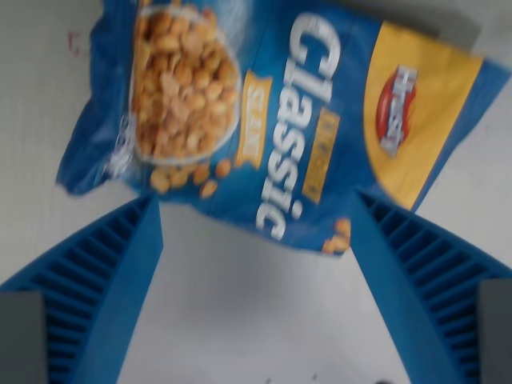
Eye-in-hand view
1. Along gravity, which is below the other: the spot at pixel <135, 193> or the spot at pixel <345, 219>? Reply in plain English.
The one that's lower is the spot at pixel <135, 193>.
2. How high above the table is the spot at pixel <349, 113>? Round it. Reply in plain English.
Measured up from the table, the spot at pixel <349, 113> is at 2 centimeters.
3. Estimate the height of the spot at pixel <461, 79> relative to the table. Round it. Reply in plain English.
Relative to the table, the height of the spot at pixel <461, 79> is 3 centimeters.
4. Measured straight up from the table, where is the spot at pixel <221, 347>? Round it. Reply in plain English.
The spot at pixel <221, 347> is 0 centimeters above the table.
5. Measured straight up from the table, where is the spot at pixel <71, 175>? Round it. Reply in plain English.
The spot at pixel <71, 175> is 4 centimeters above the table.
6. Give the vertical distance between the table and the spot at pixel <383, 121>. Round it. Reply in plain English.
The spot at pixel <383, 121> is 3 centimeters above the table.
